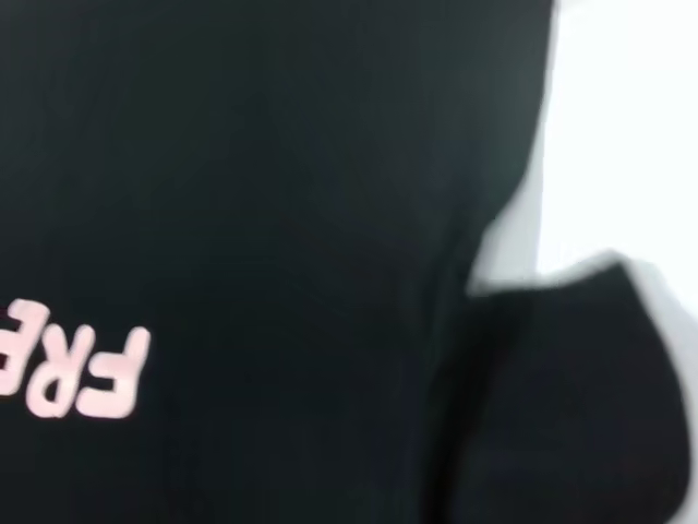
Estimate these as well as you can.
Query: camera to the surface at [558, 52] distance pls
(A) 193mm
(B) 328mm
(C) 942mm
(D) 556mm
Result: (B)
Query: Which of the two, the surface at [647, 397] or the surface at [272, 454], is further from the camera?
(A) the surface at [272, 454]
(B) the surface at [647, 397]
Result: (A)
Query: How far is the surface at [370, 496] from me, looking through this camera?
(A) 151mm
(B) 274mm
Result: (B)
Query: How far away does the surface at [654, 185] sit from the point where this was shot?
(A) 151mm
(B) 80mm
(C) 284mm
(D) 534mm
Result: (C)
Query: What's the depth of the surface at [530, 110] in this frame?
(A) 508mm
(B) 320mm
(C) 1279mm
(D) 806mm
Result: (B)
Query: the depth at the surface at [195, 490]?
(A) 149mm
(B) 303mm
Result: (B)
